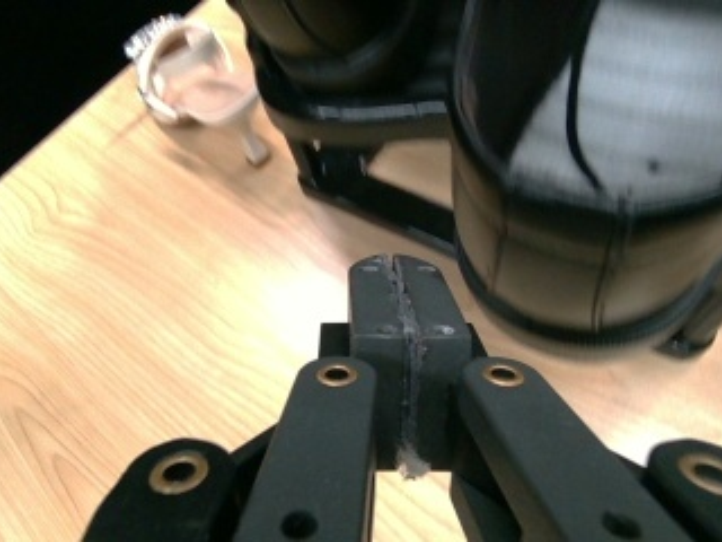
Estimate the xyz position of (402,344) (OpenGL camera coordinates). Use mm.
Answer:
(7, -12, -81)

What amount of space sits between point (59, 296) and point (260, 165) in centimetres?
17.9

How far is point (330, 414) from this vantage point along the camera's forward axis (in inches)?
2.53

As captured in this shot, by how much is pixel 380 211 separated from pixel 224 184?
0.440 ft

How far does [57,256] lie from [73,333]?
0.077 metres

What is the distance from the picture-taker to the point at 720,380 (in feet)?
0.811

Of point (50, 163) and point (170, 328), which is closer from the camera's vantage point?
point (170, 328)

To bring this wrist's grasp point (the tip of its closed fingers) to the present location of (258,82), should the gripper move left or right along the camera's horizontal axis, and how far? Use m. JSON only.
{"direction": "left", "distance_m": 0.061}

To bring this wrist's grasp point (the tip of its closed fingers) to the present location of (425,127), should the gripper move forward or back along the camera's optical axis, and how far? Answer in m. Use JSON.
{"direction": "forward", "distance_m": 0.116}

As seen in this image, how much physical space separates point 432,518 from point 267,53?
24.7cm

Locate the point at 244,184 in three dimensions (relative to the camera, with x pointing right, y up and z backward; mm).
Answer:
(-90, 67, -377)

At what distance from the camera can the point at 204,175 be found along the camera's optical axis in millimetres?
390

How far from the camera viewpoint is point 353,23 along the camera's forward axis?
200 millimetres

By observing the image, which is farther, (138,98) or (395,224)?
(138,98)

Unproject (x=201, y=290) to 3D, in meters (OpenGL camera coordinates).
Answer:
(-0.110, -0.013, -0.336)

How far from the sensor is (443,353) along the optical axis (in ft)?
0.263

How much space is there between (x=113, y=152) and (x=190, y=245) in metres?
0.144

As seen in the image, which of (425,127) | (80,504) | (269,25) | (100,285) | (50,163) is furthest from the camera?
(50,163)

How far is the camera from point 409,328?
8.3cm

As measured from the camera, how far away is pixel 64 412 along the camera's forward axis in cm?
31.1

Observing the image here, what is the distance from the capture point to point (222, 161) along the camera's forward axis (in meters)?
0.393

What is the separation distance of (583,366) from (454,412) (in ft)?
0.698

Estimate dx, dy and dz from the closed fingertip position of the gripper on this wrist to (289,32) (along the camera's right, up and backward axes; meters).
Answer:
(-0.035, 0.104, -0.086)

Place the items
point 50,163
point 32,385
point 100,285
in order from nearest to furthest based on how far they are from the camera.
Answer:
1. point 32,385
2. point 100,285
3. point 50,163

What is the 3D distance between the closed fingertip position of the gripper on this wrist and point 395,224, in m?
0.211

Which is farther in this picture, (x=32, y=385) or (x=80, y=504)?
(x=32, y=385)

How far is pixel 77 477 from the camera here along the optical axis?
0.288 m
